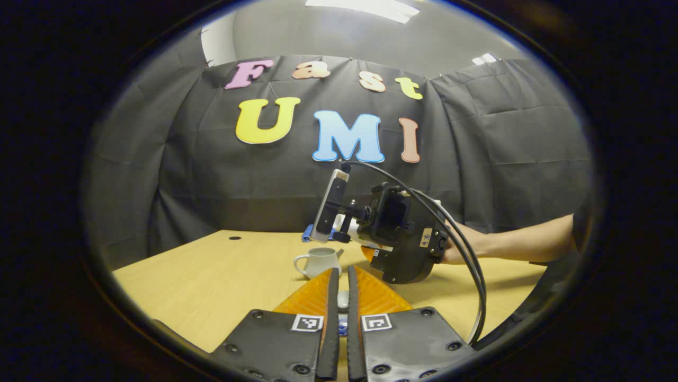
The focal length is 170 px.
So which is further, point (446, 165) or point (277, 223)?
point (446, 165)

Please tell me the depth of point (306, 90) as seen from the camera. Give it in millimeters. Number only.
813

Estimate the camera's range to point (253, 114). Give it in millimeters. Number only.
744

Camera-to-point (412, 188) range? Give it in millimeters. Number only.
919

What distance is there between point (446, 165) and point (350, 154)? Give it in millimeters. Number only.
645

